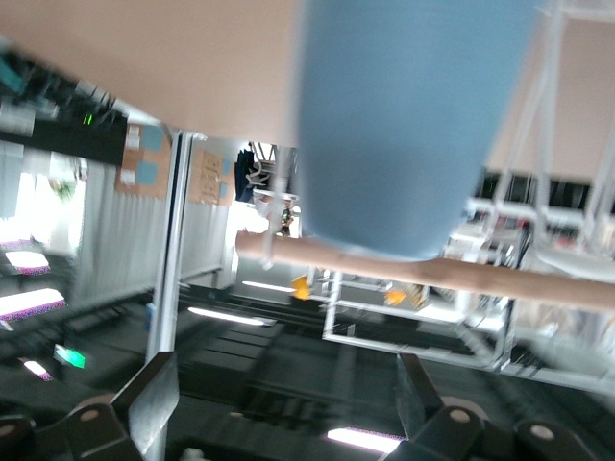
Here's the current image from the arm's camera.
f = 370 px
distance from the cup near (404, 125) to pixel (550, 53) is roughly 0.262 metres
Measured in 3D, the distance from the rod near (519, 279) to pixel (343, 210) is 0.093 metres.
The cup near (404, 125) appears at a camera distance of 0.110 metres.
